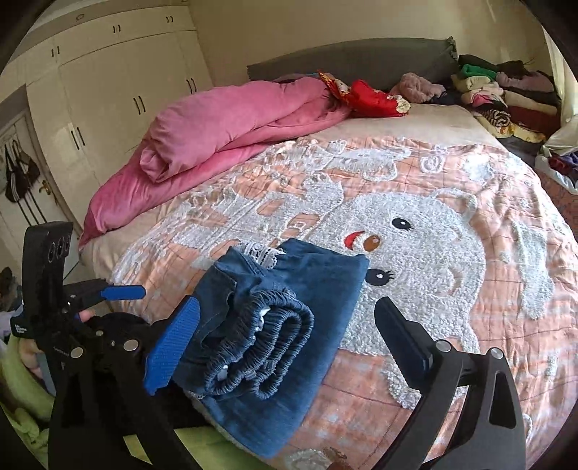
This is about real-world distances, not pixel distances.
Q: For the log: distance between the point at [292, 400] and the point at [264, 315]?
A: 8.6 cm
Q: For the log: distance between the point at [351, 204] and the point at [177, 71]?
A: 291.2 cm
Q: For the log: distance between the point at [339, 396] and the point at [264, 306]?
A: 10.9 cm
